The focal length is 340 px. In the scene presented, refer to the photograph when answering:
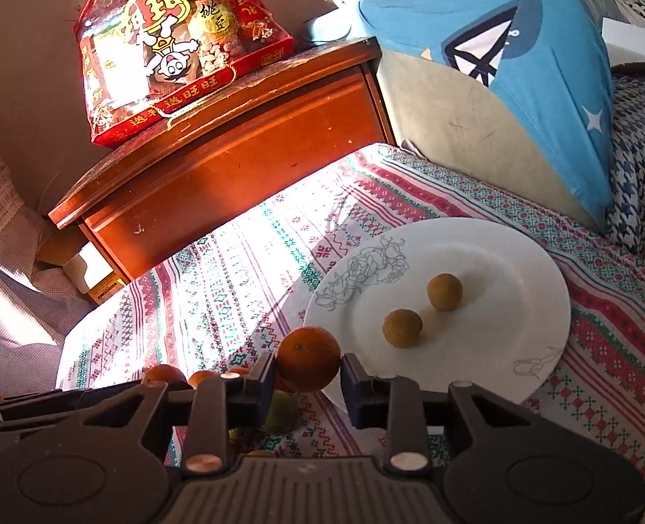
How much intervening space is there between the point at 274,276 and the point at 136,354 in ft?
0.59

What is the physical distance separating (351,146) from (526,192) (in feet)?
0.84

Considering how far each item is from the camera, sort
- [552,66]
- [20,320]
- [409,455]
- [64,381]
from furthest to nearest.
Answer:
[20,320] → [64,381] → [552,66] → [409,455]

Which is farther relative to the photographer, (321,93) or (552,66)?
(321,93)

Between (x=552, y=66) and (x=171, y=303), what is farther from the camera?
(x=171, y=303)

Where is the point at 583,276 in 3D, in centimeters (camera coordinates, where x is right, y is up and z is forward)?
(20.1, -0.8, 21.2)

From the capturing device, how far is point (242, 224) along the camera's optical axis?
44.5 centimetres

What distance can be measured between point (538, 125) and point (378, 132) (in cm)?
27.4

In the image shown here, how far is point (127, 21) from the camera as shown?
1.384 ft

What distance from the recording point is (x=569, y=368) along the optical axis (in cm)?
17.2

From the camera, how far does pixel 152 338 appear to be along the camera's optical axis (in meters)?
0.35

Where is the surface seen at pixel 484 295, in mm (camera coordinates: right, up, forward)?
(121, -24, 240)

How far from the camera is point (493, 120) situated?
0.942ft

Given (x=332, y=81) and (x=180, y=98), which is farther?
(x=180, y=98)

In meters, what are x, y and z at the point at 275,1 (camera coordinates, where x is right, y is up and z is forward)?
(-0.095, 0.586, 0.617)

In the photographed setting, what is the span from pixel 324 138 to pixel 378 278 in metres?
0.24

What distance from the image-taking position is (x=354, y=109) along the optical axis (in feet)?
1.47

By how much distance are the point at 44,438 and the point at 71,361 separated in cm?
43.5

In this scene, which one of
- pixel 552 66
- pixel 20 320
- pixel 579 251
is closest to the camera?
pixel 552 66

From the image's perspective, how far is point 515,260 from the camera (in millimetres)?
245

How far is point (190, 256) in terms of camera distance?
432mm

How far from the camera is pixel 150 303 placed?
40.0cm

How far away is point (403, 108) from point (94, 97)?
1.728ft
